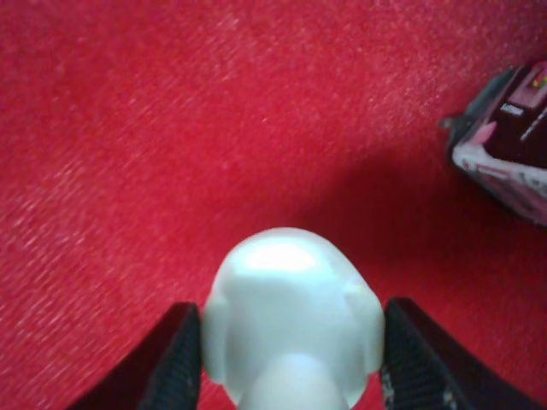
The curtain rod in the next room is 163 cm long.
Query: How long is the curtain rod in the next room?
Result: 163 cm
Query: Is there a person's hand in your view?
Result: No, there isn't.
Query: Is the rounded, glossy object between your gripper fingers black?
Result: No, it's a pale, whitish colour rather than black.
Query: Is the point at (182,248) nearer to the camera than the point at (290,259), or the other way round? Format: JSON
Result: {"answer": "point at (290,259)"}
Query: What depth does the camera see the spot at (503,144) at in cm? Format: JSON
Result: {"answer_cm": 14.5}
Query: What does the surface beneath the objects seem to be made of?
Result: It seems to be made of a soft fabric or felt-like material.
